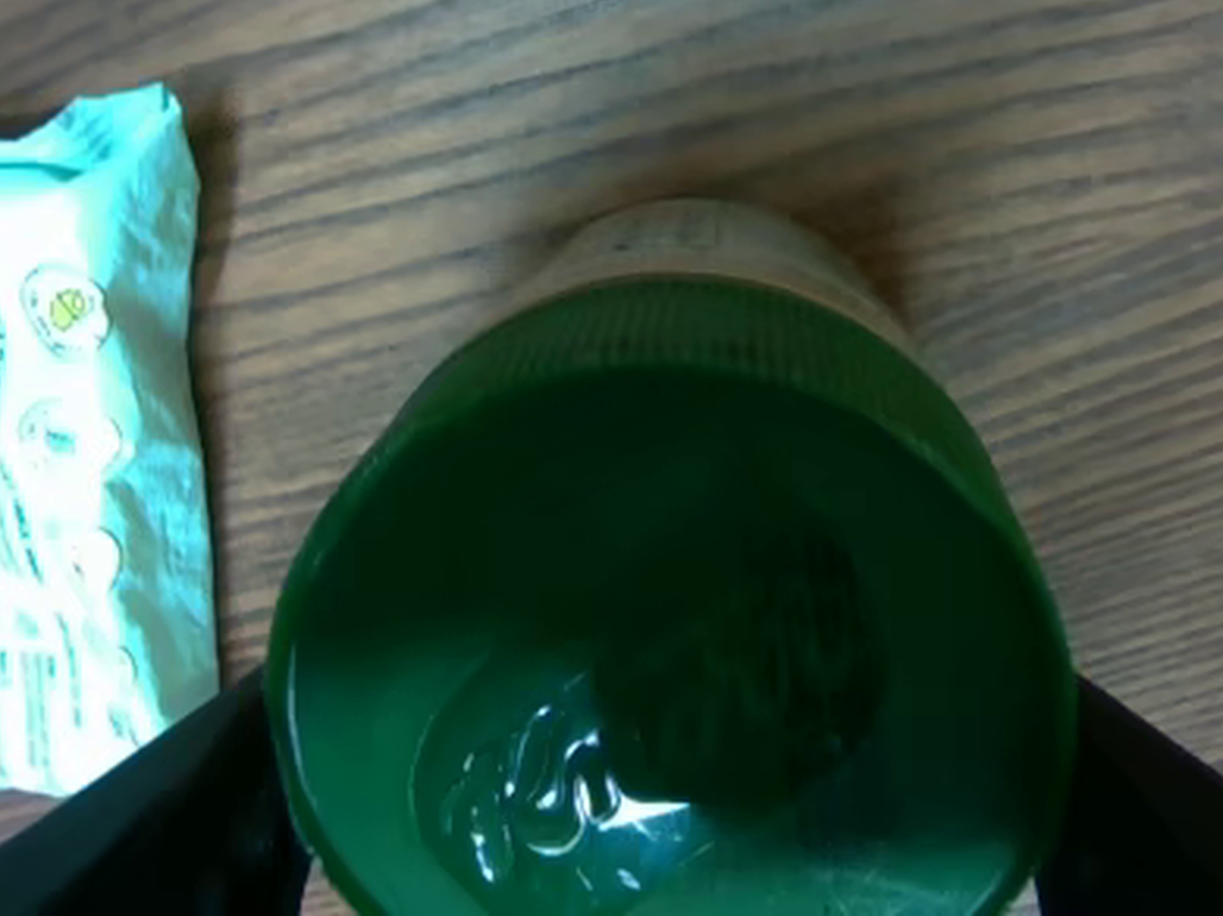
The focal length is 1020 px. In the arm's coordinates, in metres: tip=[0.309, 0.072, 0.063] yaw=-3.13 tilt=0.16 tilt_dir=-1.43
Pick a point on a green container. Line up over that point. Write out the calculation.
Green container: at (672, 669)
Spot straight below the gripper: (679, 720)
Offset right in the picture ~ -0.001 m
Offset up in the picture ~ 0.016 m
Picture right, in the arm's axes = (cos(yaw), sin(yaw)) = (cos(-3.13), sin(-3.13)) = (-1.000, -0.012)
Picture up, in the arm's axes = (-sin(yaw), cos(yaw)) = (0.012, -1.000)
Move = offset right * picture right + offset up * picture up = -0.001 * (-1.000, -0.012) + 0.016 * (0.012, -1.000) = (0.001, -0.016) m
New position = tip + move = (0.309, 0.072) + (0.001, -0.016) = (0.310, 0.056) m
Length of the move = sqrt(0.001**2 + (-0.016)**2) = 0.016 m
Lined up already (within 0.02 m)? 0.016 < 0.02, so yes
